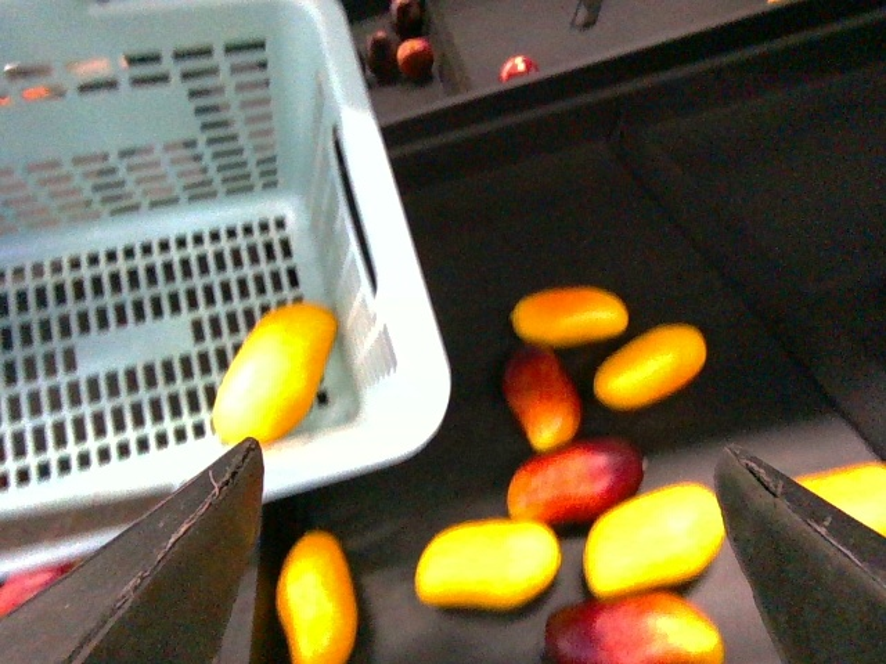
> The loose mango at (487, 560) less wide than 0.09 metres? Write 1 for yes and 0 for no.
1
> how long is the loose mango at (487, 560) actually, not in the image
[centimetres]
10.7 centimetres
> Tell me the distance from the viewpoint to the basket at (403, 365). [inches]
10.3 inches
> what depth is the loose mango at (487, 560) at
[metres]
0.401 metres
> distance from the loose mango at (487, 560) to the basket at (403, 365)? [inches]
8.3 inches
